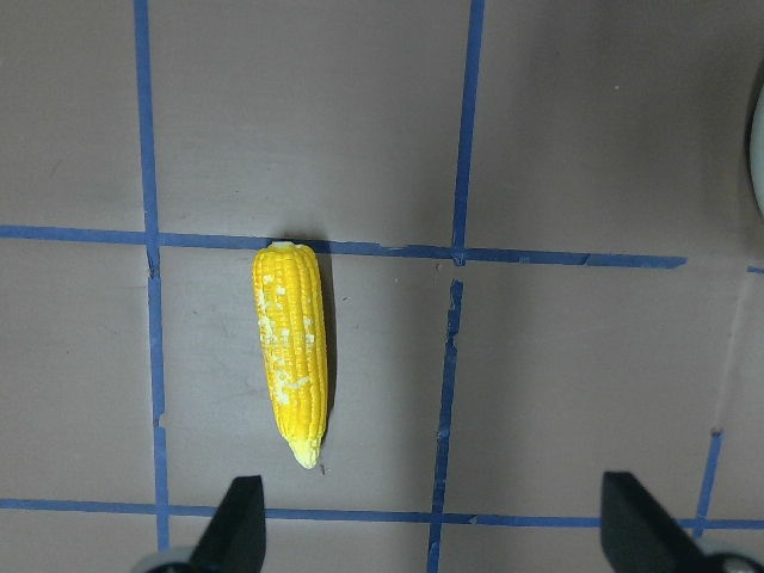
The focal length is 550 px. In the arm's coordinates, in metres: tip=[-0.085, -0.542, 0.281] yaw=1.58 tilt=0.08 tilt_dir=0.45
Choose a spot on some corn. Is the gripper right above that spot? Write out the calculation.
Corn: at (291, 352)
Going straight down, the gripper lands at: (390, 293)
Gap right in the image ≈ -0.075 m
Gap up in the image ≈ -0.033 m
Image right, in the arm's axes = (cos(yaw), sin(yaw)) = (cos(1.58), sin(1.58)) = (-0.009, 1.000)
Image up, in the arm's axes = (-sin(yaw), cos(yaw)) = (-1.000, -0.009)
Move = gap right * image right + gap up * image up = -0.075 * (-0.009, 1.000) + (-0.033) * (-1.000, -0.009) = (0.034, -0.075) m
Goal = tip + move = (-0.085, -0.542) + (0.034, -0.075) = (-0.051, -0.617) m
Distance to move = sqrt(0.034^2 + (-0.075)^2) = 0.082 m
Lined up (within 0.02 m)? 0.082 >= 0.02, so no
